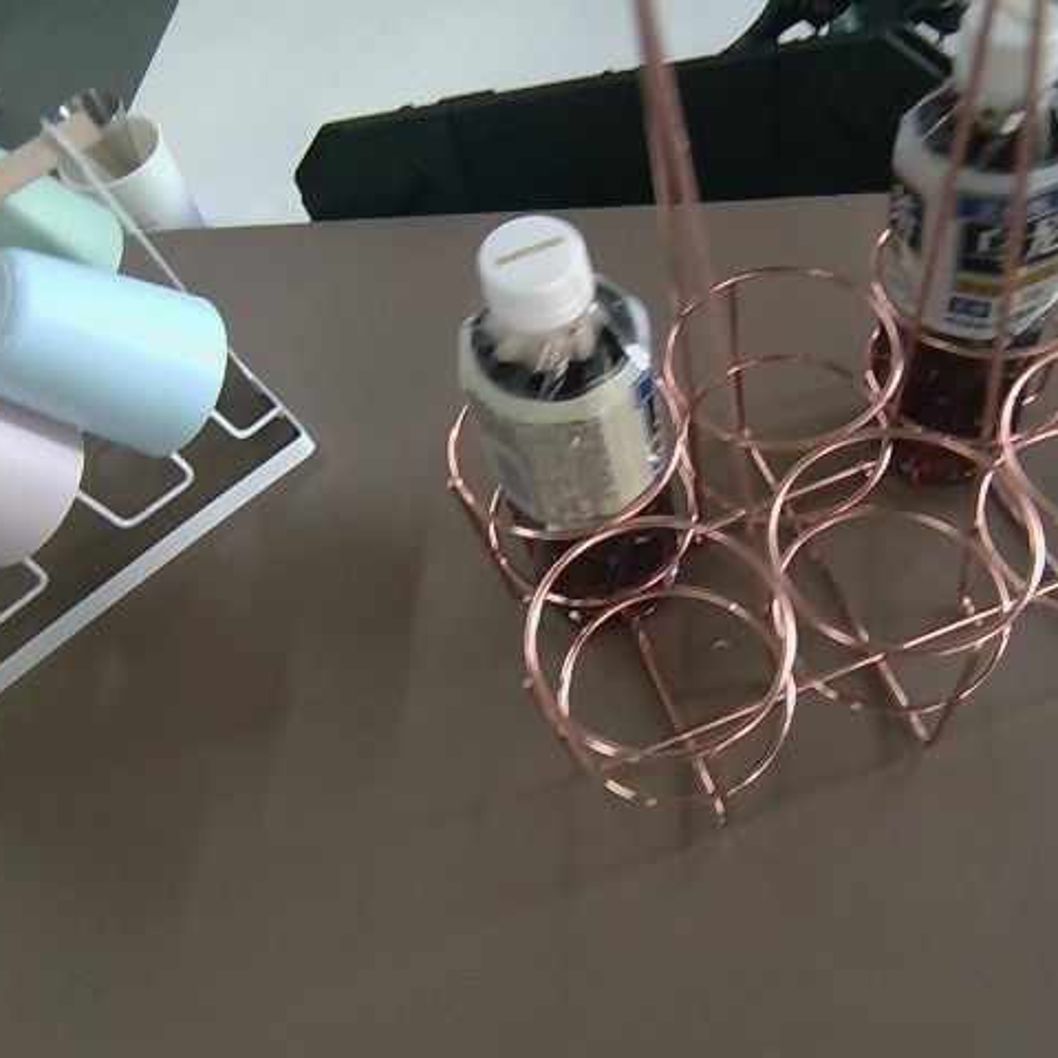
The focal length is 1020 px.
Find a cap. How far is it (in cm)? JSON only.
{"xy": [532, 263], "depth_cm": 33.4}
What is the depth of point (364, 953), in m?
0.42
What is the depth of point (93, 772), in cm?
49.1
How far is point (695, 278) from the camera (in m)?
0.60
